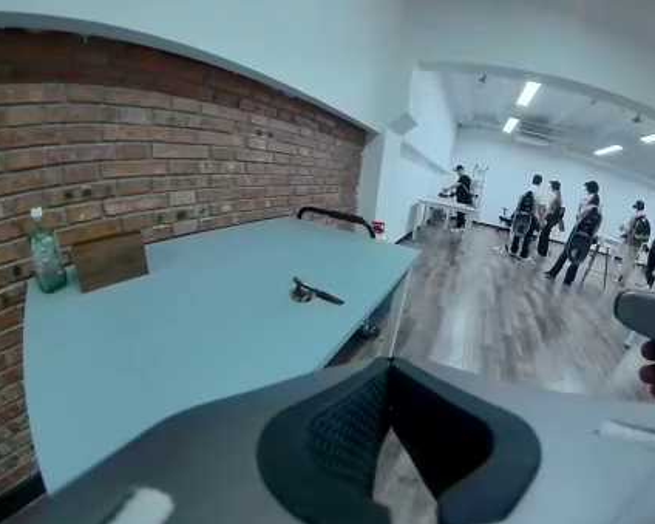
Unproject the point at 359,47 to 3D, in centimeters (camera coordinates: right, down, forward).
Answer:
(12.3, -135.3, 113.2)

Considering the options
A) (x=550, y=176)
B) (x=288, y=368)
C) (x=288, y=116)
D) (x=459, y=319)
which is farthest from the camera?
(x=550, y=176)

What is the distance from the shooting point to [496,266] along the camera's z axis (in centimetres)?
289.3

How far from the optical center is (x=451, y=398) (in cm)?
6.7

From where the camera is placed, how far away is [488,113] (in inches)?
156.28

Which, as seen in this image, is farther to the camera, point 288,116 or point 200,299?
point 288,116

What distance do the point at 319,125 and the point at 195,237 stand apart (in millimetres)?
976

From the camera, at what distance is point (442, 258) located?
308.9cm

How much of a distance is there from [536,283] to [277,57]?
3.611 metres

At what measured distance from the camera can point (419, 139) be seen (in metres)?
2.679

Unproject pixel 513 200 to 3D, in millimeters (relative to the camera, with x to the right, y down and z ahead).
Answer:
(4507, -1507, 4410)

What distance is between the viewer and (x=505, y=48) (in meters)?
1.044

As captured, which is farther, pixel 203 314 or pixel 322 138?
pixel 322 138

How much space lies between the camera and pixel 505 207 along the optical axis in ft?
14.913

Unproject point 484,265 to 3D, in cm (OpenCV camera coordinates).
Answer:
(229.3, 7.9, 293.6)

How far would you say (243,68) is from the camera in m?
0.733

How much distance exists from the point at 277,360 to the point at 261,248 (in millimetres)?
545

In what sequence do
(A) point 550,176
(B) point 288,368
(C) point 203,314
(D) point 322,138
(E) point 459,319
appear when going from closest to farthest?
1. (B) point 288,368
2. (C) point 203,314
3. (D) point 322,138
4. (E) point 459,319
5. (A) point 550,176

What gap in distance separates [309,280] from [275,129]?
87.4 centimetres

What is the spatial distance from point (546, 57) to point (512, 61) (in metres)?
0.291

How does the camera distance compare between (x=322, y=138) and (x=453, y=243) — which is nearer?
(x=322, y=138)

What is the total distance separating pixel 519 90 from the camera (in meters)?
2.527

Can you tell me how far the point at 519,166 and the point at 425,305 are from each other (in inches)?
200.36
